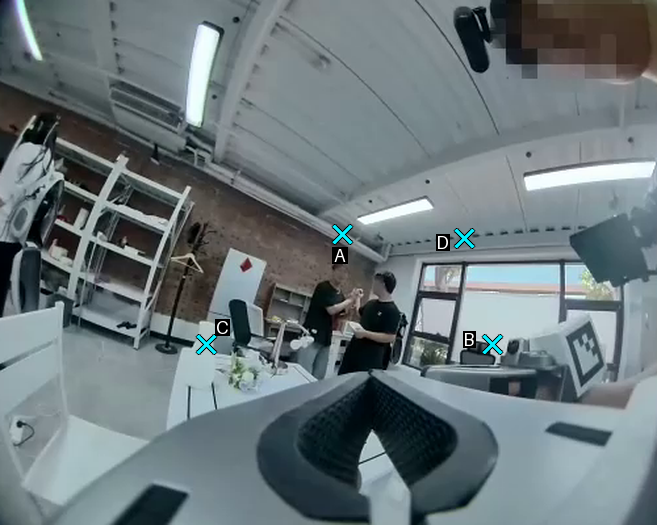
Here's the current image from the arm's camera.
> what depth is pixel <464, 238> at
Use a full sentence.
Pixel <464, 238> lies at roughly 2.96 m from the camera.
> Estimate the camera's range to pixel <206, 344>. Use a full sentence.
Seen from the camera, pixel <206, 344> lies at a depth of 0.55 m.
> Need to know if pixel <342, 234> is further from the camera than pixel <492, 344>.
Yes
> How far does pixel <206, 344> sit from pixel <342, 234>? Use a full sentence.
The 3D distance between pixel <342, 234> and pixel <206, 344> comes to 3.26 m.
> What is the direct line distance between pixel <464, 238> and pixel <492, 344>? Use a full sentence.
The real-world distance between pixel <464, 238> and pixel <492, 344> is approximately 1.89 m.
